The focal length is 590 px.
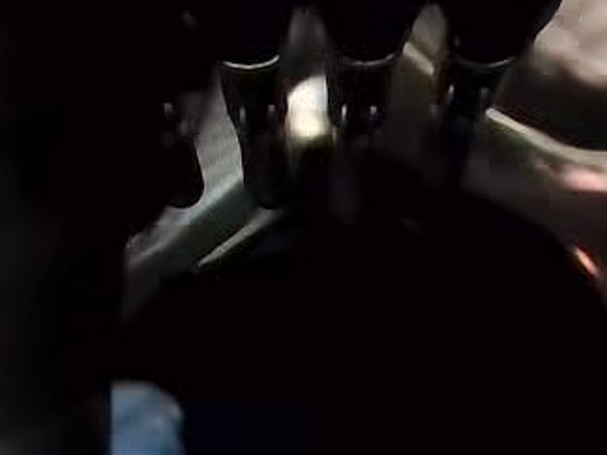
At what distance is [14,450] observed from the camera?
5.9cm

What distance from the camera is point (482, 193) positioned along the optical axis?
151mm

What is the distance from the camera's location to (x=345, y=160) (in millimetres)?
145

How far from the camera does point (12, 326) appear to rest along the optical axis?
55 millimetres

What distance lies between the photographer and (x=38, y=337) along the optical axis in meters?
0.057

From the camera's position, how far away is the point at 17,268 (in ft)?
0.173

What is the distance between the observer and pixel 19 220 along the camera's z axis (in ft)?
0.168

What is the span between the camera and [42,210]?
52 mm
